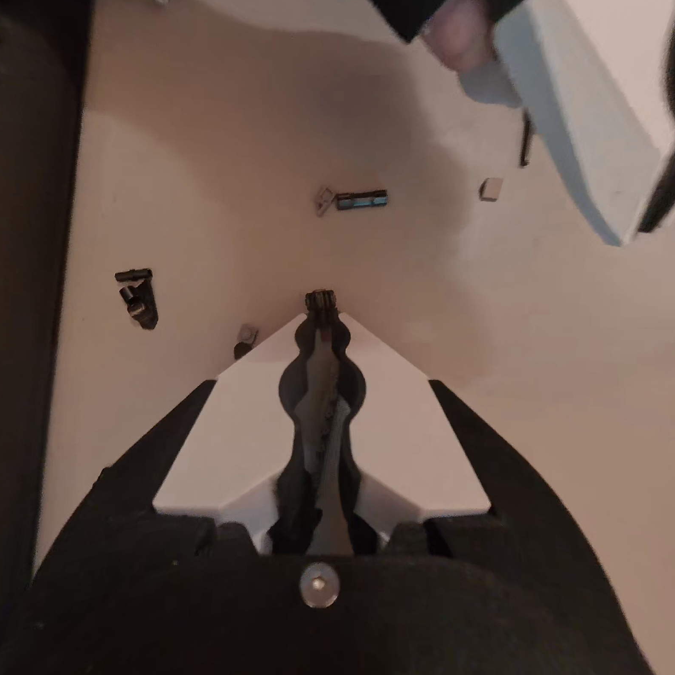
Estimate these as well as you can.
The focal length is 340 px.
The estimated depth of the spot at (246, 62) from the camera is 0.184 m.
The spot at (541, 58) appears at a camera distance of 0.073 m.
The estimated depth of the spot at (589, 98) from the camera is 0.075 m.
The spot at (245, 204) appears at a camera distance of 0.174 m.
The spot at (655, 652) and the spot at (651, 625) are 0.011 m apart.
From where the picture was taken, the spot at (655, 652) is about 0.148 m away.
